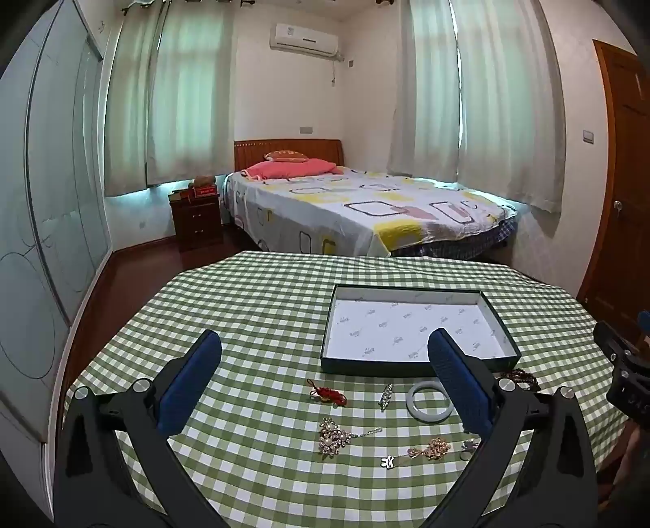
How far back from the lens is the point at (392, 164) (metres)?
The depth is 2.283 m.

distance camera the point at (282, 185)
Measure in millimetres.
Around 1678 mm.

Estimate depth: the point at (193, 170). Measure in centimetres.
The depth is 206.9 cm.

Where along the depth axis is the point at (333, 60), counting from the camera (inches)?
That's 96.0 in.

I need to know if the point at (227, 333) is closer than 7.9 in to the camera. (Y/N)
N.

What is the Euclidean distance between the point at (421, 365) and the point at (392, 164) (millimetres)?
I'd say 2318 mm.

